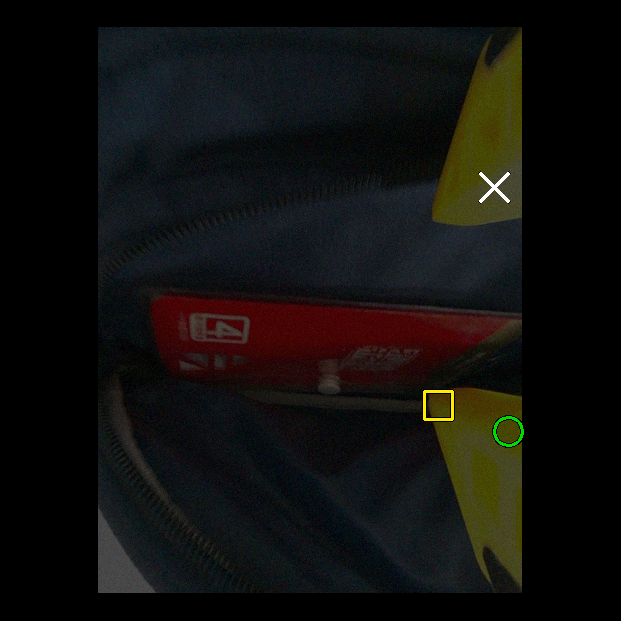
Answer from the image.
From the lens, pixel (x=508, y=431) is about 2.6 inches away.
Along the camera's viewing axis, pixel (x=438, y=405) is 3.3 inches out.
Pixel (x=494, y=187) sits 2.6 inches from the camera.
